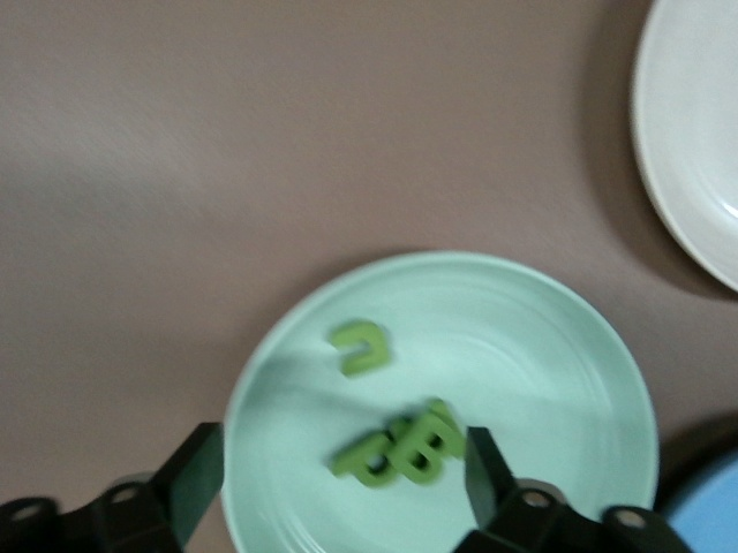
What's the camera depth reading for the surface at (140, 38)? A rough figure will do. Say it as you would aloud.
Twenty centimetres
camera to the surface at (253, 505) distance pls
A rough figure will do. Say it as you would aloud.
Twenty-one centimetres
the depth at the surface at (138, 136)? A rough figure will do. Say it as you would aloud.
Twenty centimetres
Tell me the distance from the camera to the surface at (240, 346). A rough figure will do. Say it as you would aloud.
Twenty-two centimetres
